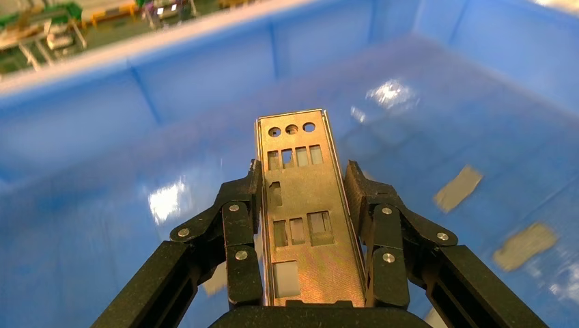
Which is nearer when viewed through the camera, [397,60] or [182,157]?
[182,157]

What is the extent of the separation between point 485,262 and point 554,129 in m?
0.155

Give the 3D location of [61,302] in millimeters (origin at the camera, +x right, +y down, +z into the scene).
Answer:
(-143, 84, 184)

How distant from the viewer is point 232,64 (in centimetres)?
27.6

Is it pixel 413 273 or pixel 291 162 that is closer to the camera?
pixel 413 273

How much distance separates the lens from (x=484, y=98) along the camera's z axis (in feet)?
0.935

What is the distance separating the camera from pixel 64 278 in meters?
0.193

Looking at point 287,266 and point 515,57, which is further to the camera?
point 515,57

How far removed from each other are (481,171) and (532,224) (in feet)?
0.162

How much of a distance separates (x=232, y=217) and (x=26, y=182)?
0.240m

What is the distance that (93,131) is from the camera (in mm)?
247

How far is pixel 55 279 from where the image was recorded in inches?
7.61

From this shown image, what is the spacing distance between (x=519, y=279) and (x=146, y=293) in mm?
206

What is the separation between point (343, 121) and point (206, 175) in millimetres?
130

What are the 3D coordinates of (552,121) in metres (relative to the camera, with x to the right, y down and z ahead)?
(0.231, -0.041, 0.260)

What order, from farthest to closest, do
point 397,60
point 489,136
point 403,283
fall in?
point 397,60 → point 489,136 → point 403,283

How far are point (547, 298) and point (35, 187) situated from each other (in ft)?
1.220

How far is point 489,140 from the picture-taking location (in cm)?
25.0

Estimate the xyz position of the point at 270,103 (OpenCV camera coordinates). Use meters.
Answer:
(-0.020, -0.064, 0.295)

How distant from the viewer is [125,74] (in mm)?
232

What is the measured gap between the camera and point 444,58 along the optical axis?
0.331 meters

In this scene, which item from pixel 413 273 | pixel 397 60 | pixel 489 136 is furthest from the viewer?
pixel 397 60

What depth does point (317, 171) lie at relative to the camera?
168 mm
